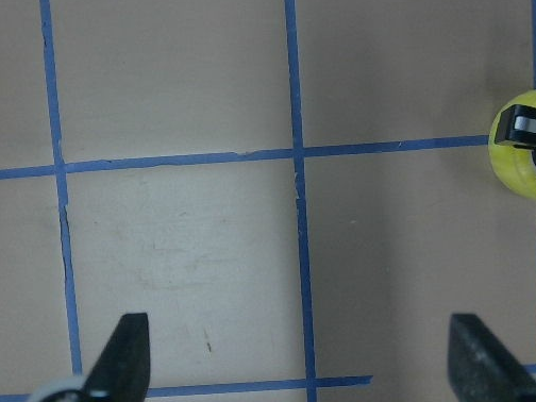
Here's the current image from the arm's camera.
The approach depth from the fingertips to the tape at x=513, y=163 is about 29.0 centimeters.
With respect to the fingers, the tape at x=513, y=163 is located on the right.
